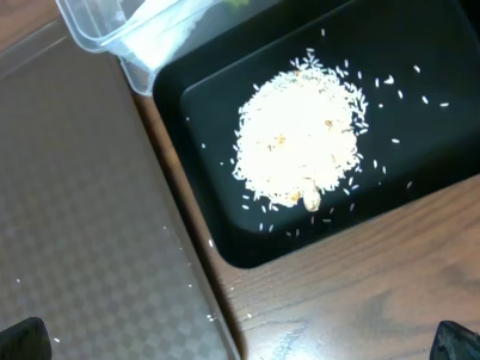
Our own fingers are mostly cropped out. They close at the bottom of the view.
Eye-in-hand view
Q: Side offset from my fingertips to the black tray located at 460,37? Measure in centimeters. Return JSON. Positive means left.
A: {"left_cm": -18.0}
